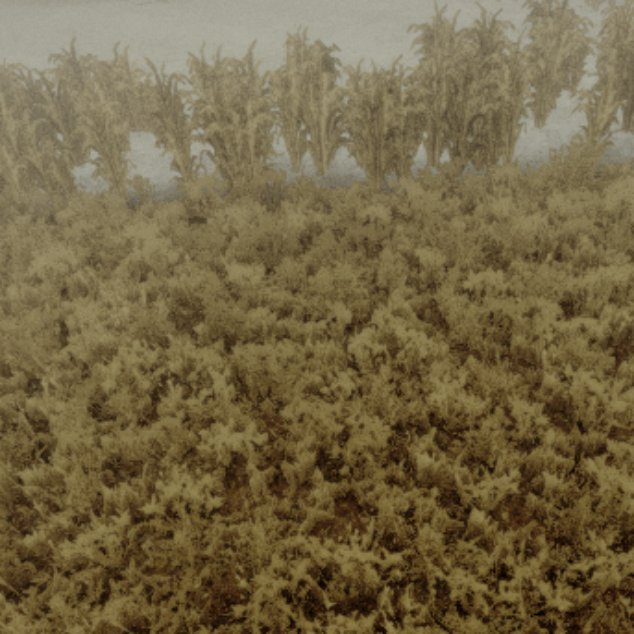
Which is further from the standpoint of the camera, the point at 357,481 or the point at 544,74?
the point at 544,74

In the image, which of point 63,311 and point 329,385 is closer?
point 329,385

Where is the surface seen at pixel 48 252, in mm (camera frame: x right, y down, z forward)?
(-3911, -920, 8946)

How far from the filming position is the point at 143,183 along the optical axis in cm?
1038

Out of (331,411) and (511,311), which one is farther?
(511,311)

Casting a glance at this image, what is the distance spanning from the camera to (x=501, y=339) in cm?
668

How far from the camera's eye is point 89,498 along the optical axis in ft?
17.8

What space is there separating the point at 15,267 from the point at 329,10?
16994 millimetres

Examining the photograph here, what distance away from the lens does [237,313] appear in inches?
270

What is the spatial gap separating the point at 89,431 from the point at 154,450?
735 millimetres

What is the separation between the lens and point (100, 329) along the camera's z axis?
7.29m

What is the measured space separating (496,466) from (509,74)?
7.10 m

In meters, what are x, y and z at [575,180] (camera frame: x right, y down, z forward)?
(4.05, -2.11, 9.15)

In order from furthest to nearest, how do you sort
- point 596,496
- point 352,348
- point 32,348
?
point 32,348 > point 352,348 > point 596,496

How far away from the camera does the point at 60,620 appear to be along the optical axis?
4420mm

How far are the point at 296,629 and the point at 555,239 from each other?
19.7 ft

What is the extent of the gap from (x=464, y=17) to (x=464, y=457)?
1746 centimetres

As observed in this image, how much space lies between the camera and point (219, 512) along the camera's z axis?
5.36m

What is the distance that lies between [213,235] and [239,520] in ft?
13.9

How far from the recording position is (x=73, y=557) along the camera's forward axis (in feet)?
15.3

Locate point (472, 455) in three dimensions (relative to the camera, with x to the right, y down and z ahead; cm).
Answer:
(150, 134, 554)

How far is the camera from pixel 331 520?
516 centimetres

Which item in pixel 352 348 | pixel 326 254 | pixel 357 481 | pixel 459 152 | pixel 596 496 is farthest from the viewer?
pixel 459 152
